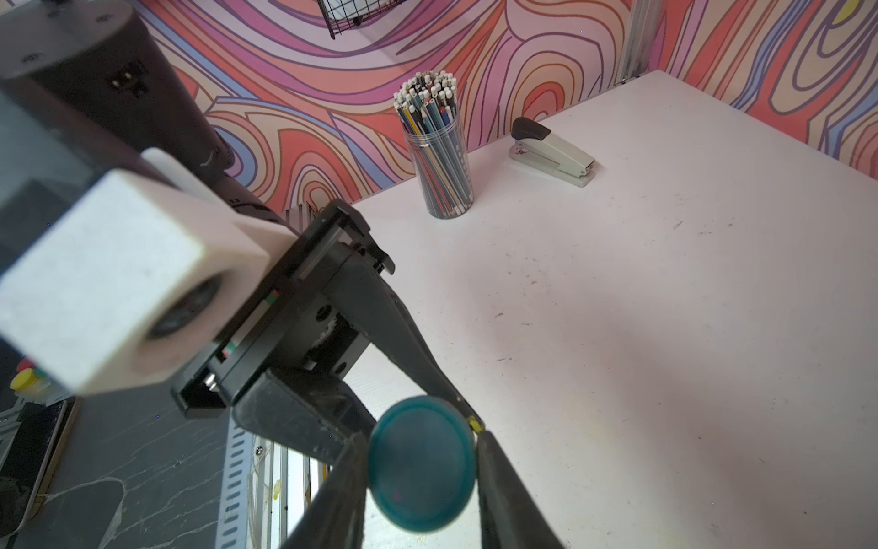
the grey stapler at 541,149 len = 143 mm
